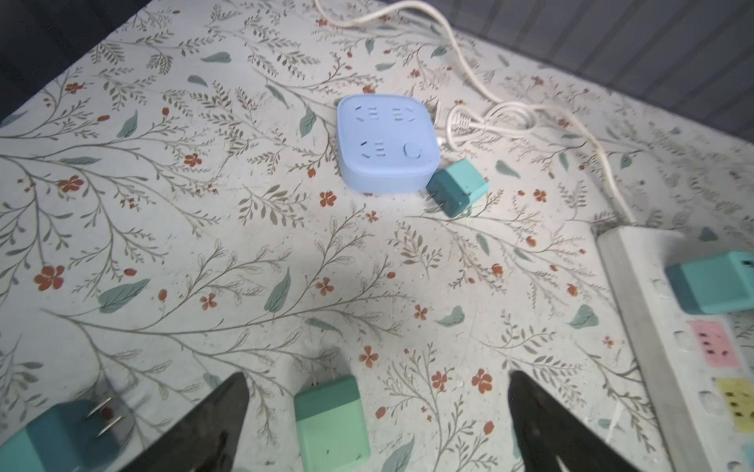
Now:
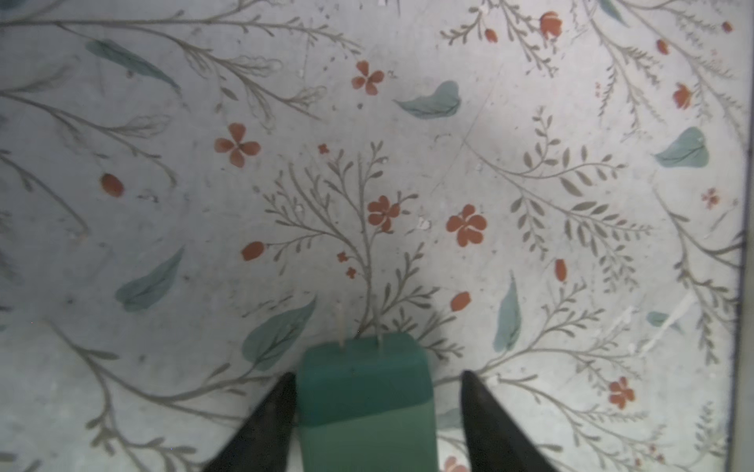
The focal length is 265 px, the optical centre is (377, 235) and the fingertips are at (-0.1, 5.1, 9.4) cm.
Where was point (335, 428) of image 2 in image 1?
out of view
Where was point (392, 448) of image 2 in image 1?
out of view
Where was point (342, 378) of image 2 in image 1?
out of view
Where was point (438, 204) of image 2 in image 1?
[465, 371]
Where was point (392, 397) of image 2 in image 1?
out of view
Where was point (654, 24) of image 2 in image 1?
[545, 258]
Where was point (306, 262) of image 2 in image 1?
[406, 415]
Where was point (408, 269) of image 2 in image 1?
[457, 411]
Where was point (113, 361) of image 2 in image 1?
out of view
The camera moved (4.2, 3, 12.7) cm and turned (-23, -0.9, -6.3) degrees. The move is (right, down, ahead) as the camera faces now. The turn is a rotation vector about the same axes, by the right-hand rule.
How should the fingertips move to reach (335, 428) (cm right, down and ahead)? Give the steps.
Match in image 1: out of view, so can't triangulate
Depth: about 7.6 cm
Right of the camera: about -1.2 cm
Down from the camera: about 5.2 cm
Offset = (right, down, depth) - fingertips = (-1.2, 5.2, 7.6) - (-0.1, 5.1, 9.4) = (-1.1, 0.1, -1.8) cm
Would the fingertips close on that exact spot? yes
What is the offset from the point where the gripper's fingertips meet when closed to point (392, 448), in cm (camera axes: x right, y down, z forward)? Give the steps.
Match in image 1: out of view, so can't triangulate
Depth: about 7.8 cm
Right of the camera: about 0.4 cm
Down from the camera: about 5.8 cm
Offset = (right, down, depth) - fingertips = (0.4, 5.8, 7.8) - (-0.1, 5.1, 9.4) = (0.5, 0.7, -1.6) cm
Would the fingertips close on that exact spot? yes
